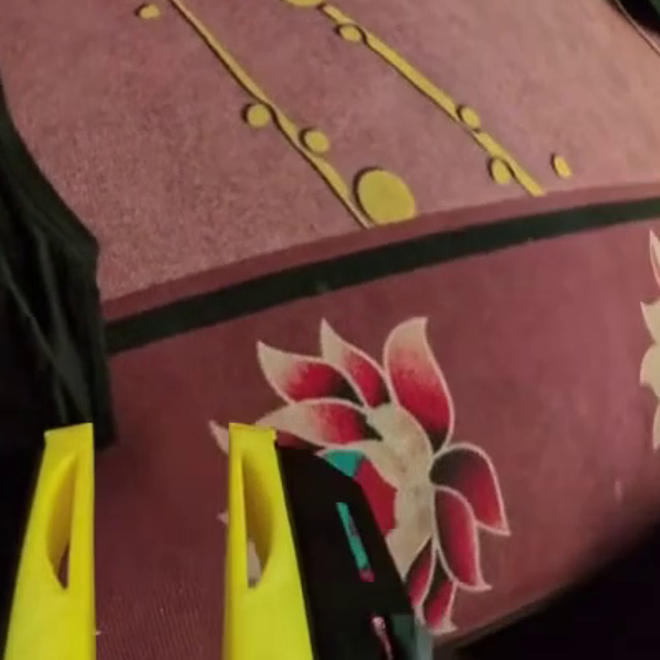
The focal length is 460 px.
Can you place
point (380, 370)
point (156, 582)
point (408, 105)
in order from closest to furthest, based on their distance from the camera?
1. point (156, 582)
2. point (380, 370)
3. point (408, 105)

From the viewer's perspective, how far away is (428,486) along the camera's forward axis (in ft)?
0.687

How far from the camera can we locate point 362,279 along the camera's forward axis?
0.722 ft

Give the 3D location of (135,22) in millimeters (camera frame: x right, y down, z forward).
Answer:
(-96, -190, 236)

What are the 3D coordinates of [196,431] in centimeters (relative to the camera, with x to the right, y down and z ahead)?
(-5.5, 4.2, 18.7)

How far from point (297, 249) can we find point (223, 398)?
76 millimetres

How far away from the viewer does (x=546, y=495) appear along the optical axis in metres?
0.227

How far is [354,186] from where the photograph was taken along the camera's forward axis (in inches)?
9.11

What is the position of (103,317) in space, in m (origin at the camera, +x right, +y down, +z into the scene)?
(-0.097, -0.008, 0.187)

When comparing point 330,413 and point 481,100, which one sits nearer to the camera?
point 330,413

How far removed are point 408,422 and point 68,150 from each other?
0.210 m

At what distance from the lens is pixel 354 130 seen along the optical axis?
9.48 inches

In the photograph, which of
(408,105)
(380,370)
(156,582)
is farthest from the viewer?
(408,105)

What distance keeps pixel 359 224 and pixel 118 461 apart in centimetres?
15.5

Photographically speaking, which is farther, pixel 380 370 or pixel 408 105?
pixel 408 105

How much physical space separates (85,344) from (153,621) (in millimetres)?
129

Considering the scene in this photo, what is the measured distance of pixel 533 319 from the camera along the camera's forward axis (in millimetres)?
241

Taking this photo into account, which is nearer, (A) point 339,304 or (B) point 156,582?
(B) point 156,582

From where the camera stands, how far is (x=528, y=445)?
8.96 inches

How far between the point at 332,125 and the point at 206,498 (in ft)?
0.633

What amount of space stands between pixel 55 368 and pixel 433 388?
17.0 cm

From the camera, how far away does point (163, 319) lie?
0.194 m

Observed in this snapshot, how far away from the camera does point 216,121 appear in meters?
0.225
